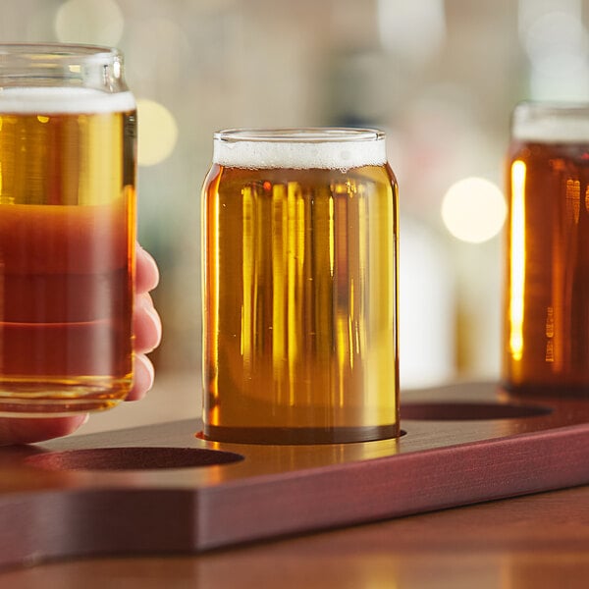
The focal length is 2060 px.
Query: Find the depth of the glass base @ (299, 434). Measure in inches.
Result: 22.6 in.
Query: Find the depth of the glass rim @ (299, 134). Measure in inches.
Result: 22.9 in.
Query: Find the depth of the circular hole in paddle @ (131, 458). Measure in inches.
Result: 22.5 in.
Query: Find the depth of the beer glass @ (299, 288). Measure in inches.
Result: 22.6 in.
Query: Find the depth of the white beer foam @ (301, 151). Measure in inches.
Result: 22.7 in.
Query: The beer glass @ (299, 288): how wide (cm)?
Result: 5.3 cm.
